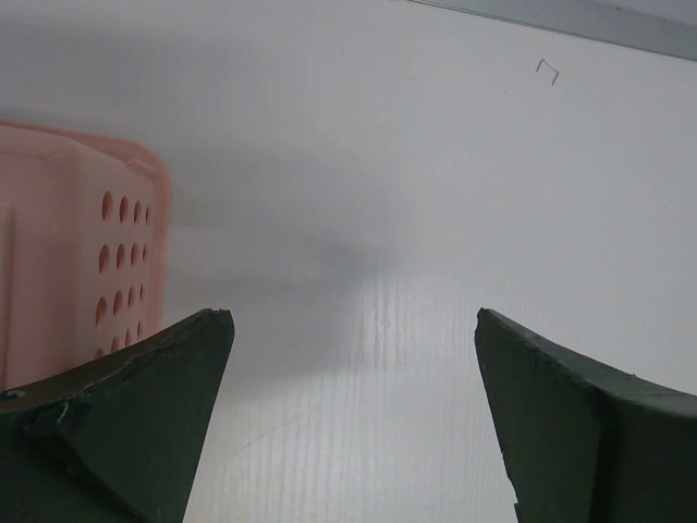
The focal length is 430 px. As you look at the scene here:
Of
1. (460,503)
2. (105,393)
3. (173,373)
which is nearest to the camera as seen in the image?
(105,393)

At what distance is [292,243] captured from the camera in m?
0.192

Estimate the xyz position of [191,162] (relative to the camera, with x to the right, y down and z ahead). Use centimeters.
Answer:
(-6.6, -4.3, 17.9)

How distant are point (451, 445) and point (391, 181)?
13.9 cm

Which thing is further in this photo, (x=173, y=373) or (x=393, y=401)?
(x=393, y=401)

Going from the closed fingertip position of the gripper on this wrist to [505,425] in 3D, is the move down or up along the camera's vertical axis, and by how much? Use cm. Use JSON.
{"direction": "down", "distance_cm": 2.7}

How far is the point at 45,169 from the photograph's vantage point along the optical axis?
0.303 feet

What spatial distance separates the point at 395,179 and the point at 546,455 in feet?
0.458

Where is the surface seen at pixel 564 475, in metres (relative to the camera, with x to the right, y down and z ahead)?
(0.043, 0.042, 0.085)

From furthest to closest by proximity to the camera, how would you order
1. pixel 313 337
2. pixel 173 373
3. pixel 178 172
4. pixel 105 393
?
pixel 313 337 → pixel 178 172 → pixel 173 373 → pixel 105 393

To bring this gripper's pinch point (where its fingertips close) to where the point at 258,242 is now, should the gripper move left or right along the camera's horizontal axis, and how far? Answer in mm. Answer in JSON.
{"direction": "left", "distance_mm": 40}

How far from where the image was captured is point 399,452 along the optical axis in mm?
214

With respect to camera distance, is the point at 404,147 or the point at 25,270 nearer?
the point at 25,270

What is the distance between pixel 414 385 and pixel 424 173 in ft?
0.343

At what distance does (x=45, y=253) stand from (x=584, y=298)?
0.812 ft

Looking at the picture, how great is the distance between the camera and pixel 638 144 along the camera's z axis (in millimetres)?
241

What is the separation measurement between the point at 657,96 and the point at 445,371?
19.9 cm

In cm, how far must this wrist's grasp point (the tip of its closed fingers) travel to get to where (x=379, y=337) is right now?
6.1

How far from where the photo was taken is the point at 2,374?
9.1 cm

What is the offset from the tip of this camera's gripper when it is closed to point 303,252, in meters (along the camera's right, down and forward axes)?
(-0.021, -0.024, 0.044)

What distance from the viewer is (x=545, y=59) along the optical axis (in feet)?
0.725

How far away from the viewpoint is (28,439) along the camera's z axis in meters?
0.060

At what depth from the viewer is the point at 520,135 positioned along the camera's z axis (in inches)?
8.65

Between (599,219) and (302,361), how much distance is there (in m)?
0.181

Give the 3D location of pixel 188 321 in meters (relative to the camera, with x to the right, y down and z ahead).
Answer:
(-0.048, 0.017, 0.128)

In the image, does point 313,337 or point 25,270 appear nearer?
point 25,270

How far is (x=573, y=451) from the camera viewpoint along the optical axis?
8.1 centimetres
